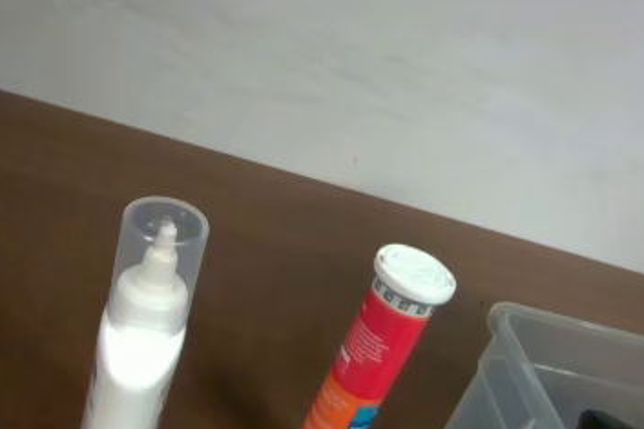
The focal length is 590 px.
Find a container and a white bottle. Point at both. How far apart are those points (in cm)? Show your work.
Container: at (564, 366), depth ≈ 32.7 cm
White bottle: at (166, 227), depth ≈ 20.0 cm
Difference across the image ≈ 20.8 cm
Depth difference = 32.7 - 20.0 = 12.7 cm
Total distance = √(difference across the image² + depth difference²) = √(20.8² + 12.7²) = 24.4 cm
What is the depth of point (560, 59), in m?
0.588
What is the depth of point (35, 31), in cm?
55.2
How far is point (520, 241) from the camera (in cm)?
68.0
